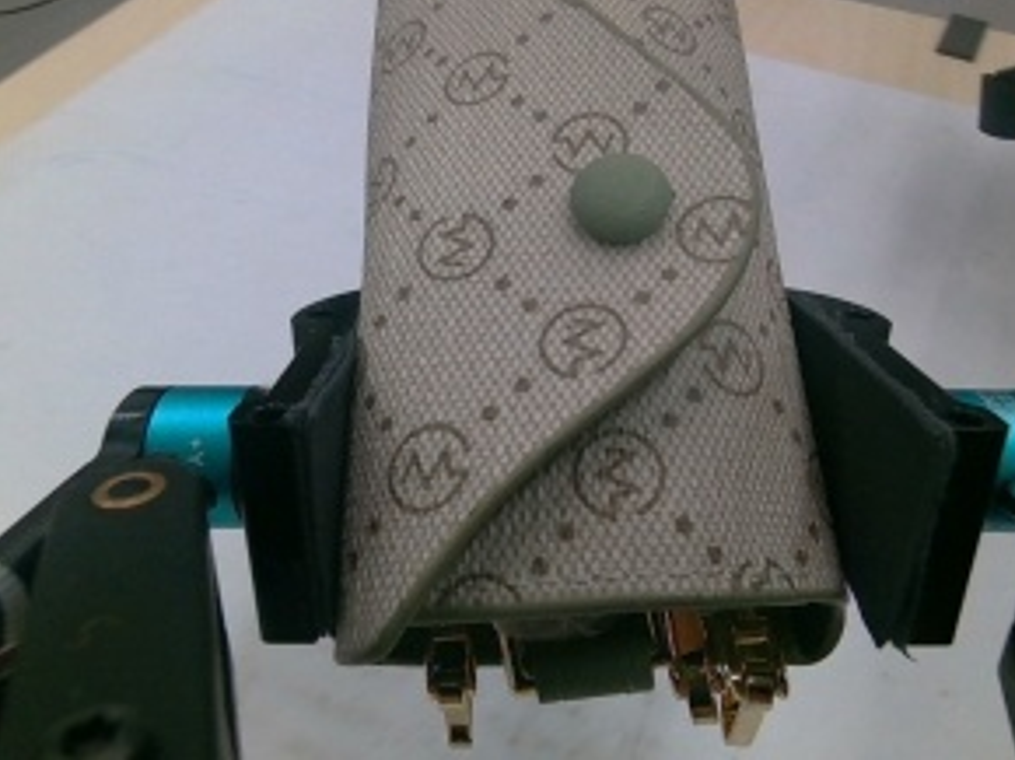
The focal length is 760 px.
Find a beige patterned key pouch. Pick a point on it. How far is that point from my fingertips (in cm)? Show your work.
Where the fingertips would meet: at (579, 390), depth ≈ 11.4 cm
Beige patterned key pouch: at (582, 467), depth ≈ 8.0 cm
Forward = object depth − fingertip depth = 8.0 − 11.4 = -3.4 cm
Right of the fingertips ≈ -0.3 cm
Down from the fingertips ≈ 0.6 cm
Total distance = √(forward² + right² + down²) = √((-3.4)² + (-0.3)² + 0.6²) = 3.5 cm
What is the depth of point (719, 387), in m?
0.084
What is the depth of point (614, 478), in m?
0.079
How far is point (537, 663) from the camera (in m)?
0.083
